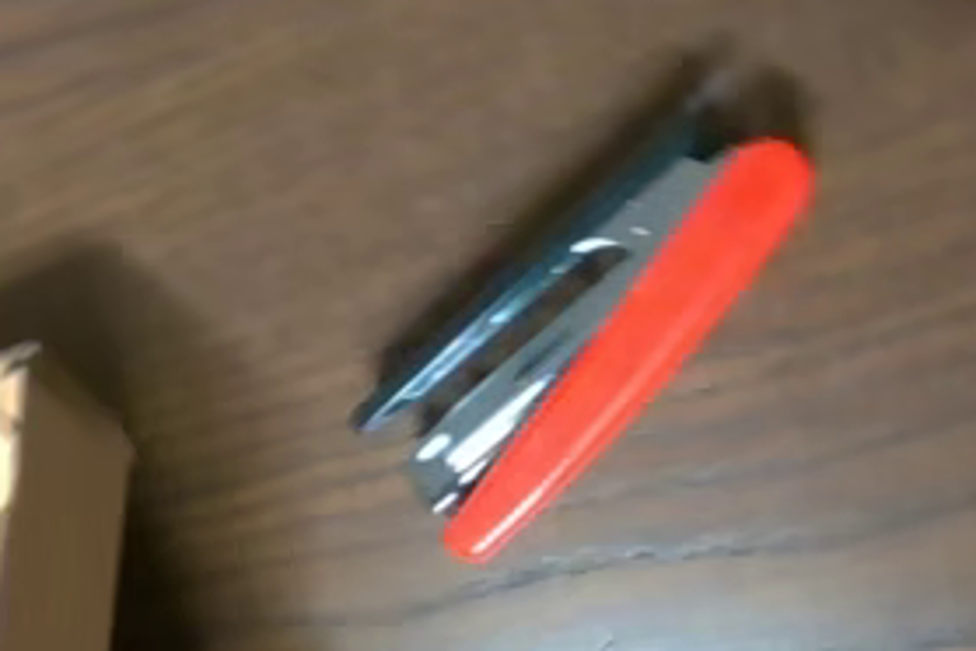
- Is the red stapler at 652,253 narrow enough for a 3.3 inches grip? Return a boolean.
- True
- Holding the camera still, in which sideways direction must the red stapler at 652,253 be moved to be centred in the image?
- Left.
